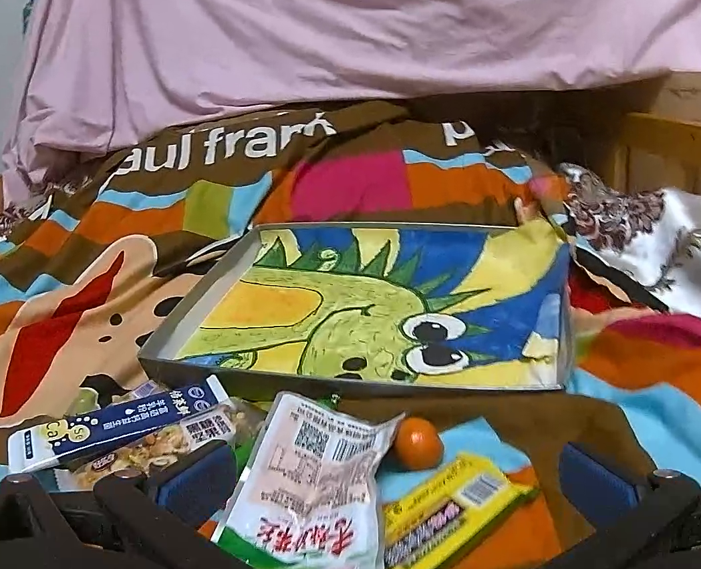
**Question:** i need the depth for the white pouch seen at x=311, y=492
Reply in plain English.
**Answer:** About 26.4 centimeters.

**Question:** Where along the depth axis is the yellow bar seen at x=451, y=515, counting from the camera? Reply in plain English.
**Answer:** Estimated at 22.3 centimeters.

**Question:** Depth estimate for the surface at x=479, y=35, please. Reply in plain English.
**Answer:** Around 63.6 centimeters.

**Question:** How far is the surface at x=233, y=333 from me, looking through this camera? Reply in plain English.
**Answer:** The depth is 46.8 centimeters.

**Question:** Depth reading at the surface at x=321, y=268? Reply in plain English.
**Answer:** 54.5 centimeters.

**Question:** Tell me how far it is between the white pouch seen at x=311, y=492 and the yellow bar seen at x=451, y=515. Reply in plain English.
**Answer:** I'd say 8.3 centimeters.

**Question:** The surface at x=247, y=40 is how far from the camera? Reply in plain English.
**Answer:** That's 77.2 centimeters.

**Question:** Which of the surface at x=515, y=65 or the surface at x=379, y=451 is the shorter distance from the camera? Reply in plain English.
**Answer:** The surface at x=379, y=451 is nearer the lens.

